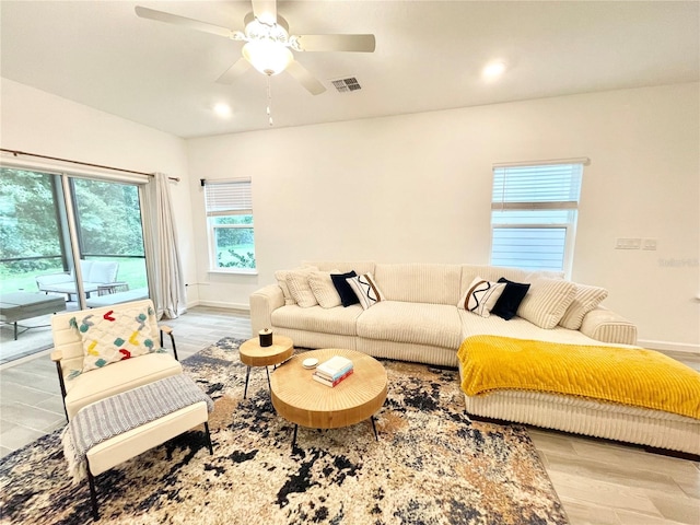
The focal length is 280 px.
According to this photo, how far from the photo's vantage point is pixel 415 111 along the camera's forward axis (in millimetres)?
3379

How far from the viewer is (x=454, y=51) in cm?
221

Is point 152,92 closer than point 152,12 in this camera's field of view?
No

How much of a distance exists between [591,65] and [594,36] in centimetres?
46

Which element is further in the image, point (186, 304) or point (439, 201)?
point (186, 304)

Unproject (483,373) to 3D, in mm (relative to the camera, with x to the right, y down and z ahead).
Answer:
(870, 721, 1794)

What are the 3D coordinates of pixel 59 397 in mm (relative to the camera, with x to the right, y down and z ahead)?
(-2368, 1102, 2254)

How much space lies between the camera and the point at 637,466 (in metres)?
1.56

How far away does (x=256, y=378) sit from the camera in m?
2.47

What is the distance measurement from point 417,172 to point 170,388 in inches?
129

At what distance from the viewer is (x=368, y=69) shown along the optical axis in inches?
97.2

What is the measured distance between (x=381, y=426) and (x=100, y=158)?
432 cm

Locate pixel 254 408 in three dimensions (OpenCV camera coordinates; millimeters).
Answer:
(-718, 1095, 2072)

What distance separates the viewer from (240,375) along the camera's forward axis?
2525 millimetres

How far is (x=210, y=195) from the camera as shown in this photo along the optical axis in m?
4.56

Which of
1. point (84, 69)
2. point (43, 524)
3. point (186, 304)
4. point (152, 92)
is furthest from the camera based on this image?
point (186, 304)

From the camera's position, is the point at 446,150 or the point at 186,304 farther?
the point at 186,304

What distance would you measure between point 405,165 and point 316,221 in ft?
4.73

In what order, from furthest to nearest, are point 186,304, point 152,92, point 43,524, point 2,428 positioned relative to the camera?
point 186,304 → point 152,92 → point 2,428 → point 43,524

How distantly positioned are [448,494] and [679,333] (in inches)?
133

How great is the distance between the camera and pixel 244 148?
4.20 meters

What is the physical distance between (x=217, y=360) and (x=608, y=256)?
434 centimetres

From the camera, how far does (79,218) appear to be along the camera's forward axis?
10.8 ft
